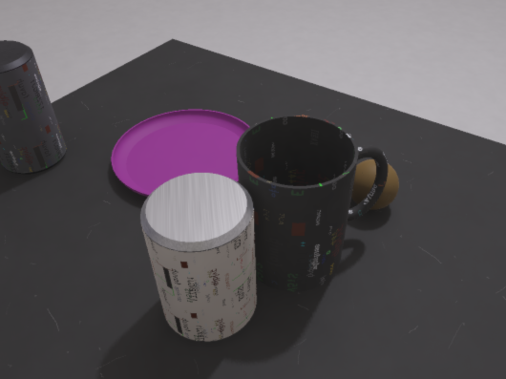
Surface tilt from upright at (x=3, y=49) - 90°
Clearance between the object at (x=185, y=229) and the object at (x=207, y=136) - 7.8 cm
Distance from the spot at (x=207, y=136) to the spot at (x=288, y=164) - 17.1 cm
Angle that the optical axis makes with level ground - 42°
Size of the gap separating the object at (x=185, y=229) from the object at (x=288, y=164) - 0.5 cm
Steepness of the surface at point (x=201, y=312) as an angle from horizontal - 90°
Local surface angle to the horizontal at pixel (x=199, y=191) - 0°
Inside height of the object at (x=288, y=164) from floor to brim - 11.0 cm
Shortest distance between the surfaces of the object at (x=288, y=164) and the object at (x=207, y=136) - 5.3 cm
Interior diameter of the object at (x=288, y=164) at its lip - 8.5 cm
